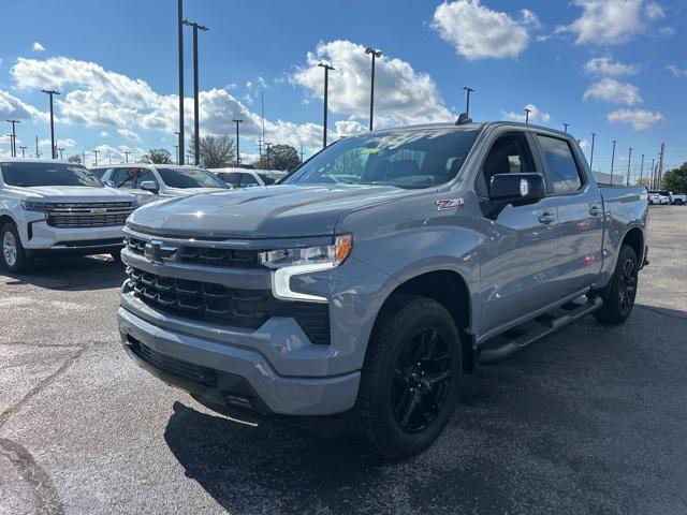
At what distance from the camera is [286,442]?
3.20 meters

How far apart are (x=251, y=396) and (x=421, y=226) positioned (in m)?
1.21

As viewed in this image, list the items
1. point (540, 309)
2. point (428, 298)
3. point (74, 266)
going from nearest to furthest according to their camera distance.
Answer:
point (428, 298), point (540, 309), point (74, 266)

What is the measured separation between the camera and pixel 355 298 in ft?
8.12

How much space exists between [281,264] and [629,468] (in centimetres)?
217

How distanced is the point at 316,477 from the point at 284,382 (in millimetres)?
718

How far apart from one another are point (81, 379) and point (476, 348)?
2.89m

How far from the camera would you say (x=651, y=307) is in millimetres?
6777

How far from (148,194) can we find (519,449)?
9.32 metres

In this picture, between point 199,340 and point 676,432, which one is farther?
point 676,432

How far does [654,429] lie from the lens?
3428 mm

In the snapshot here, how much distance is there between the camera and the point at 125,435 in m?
3.28

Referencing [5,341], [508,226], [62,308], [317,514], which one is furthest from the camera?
[62,308]

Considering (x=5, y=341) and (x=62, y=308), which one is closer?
(x=5, y=341)

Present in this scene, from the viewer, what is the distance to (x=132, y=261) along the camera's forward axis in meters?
3.15

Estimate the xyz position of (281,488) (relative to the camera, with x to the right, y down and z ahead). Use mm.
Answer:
(-305, 1144, 2732)

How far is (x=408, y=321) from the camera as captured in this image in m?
2.74

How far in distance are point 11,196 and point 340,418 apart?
8020mm

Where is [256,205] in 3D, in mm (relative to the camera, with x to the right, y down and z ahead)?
(-449, -267, 2838)

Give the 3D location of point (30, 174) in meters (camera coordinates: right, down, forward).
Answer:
(-5.35, -1.42, 9.45)

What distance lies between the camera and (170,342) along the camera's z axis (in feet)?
8.93

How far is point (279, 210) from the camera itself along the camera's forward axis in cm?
269

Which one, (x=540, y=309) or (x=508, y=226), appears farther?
(x=540, y=309)
